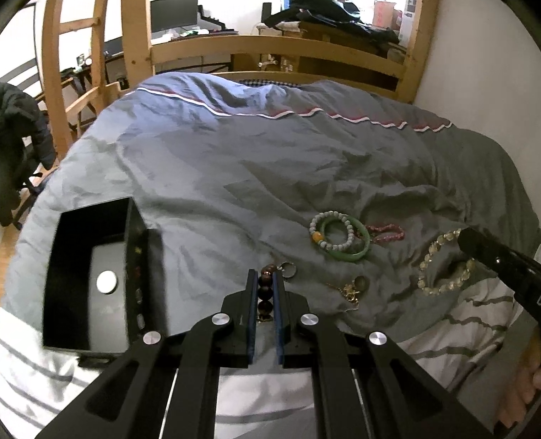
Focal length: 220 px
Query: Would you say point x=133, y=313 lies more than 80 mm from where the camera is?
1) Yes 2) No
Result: 1
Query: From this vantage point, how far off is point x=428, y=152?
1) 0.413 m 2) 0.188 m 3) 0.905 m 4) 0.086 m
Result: 1
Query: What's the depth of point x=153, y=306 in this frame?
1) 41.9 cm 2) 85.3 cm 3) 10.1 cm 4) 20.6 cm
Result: 4
